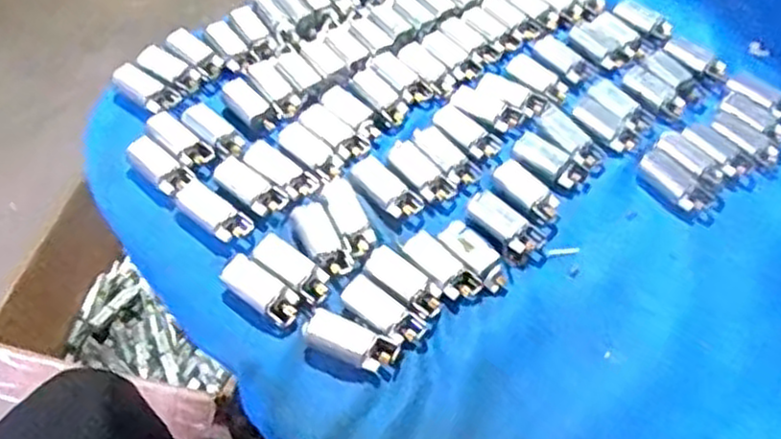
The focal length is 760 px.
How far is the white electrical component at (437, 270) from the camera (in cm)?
42.2
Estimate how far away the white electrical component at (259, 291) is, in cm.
40.8
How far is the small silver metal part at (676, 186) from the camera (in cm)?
46.4
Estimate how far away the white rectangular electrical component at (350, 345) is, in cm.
38.8
